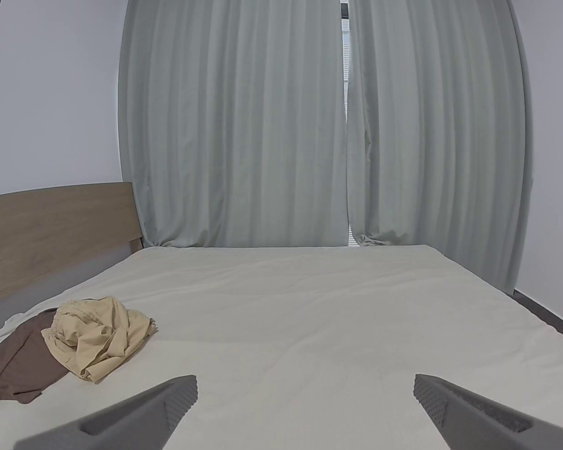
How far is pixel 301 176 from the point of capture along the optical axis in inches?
55.16

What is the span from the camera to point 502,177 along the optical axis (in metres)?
1.164

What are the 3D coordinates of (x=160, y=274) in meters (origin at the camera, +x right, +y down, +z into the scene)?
(-0.575, 0.218, 1.035)

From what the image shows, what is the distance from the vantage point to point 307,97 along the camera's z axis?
51.87 inches

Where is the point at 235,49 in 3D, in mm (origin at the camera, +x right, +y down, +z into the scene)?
(-298, -1092, 1297)

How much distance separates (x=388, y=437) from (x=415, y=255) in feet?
3.610

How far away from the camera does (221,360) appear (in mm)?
470

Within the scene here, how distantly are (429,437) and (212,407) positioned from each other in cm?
37.8

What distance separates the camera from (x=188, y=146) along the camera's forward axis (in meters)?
1.452

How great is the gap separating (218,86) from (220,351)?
4.795 feet

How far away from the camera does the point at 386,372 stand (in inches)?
15.24

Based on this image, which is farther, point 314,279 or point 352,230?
point 352,230

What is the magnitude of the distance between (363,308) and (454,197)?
3.813ft

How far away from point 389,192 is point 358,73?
73.6 cm

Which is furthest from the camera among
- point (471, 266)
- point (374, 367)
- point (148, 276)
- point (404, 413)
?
point (471, 266)

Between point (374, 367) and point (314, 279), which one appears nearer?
point (374, 367)

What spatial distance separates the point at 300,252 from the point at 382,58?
1.252 metres

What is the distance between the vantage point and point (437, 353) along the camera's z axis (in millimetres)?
412

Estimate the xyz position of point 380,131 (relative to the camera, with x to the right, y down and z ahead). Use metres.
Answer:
(0.554, -0.552, 1.257)

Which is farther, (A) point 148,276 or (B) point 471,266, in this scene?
(B) point 471,266

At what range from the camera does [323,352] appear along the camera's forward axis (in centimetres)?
47.6

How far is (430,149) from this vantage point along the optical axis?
1274 mm

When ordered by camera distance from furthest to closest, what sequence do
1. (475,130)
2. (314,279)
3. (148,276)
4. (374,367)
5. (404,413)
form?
(475,130) → (148,276) → (314,279) → (374,367) → (404,413)
